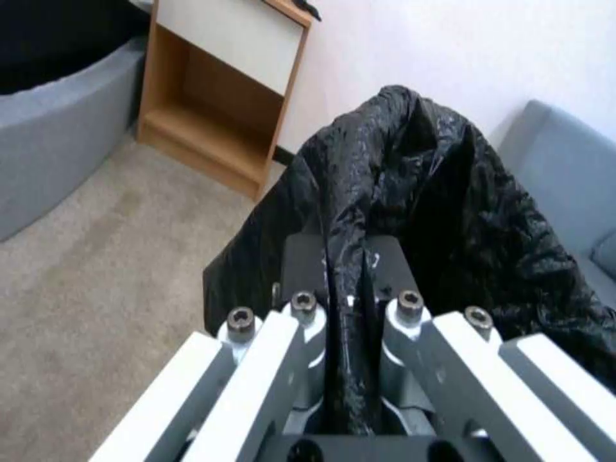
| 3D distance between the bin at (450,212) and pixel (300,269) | 5 inches |
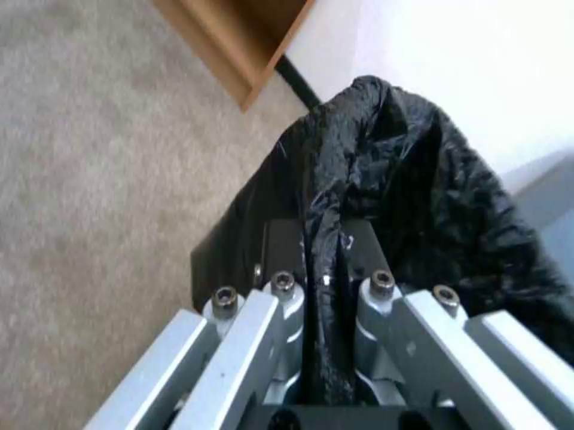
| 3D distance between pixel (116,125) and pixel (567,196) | 45 inches |
